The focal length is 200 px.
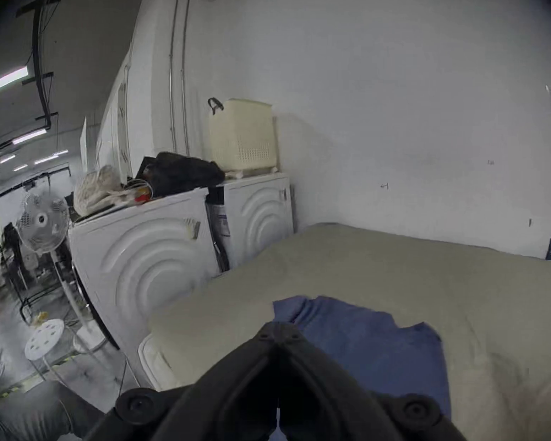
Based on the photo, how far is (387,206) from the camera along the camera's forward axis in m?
1.080

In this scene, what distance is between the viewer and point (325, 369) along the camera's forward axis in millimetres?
62

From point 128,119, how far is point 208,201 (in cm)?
178.3

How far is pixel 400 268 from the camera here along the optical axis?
64.4 cm

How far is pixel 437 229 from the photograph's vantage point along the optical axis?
2.969 feet

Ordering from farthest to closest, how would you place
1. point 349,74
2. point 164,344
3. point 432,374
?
point 349,74 → point 164,344 → point 432,374

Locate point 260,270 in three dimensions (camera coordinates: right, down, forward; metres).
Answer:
(-0.061, 0.193, 0.768)

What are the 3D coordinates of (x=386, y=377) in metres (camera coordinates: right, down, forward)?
(0.219, 0.302, 0.271)

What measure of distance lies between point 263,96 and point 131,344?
5.588 ft

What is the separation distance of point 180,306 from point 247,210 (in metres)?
0.575

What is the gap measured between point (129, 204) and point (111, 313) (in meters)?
0.384

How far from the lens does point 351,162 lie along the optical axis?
3.776 feet

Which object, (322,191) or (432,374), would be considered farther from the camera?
(322,191)

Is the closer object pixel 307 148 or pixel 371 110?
pixel 371 110

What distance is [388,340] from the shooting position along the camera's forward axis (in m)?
0.357

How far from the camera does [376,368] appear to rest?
0.297 m

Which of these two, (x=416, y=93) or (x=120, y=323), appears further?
(x=416, y=93)

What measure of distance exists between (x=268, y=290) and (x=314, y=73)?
4.350 feet

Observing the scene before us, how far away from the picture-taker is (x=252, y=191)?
1032mm

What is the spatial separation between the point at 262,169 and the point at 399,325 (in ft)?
3.765

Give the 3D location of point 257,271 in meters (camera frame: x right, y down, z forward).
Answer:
(-0.069, 0.197, 0.764)

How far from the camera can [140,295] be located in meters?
0.577

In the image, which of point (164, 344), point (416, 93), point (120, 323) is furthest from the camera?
point (416, 93)
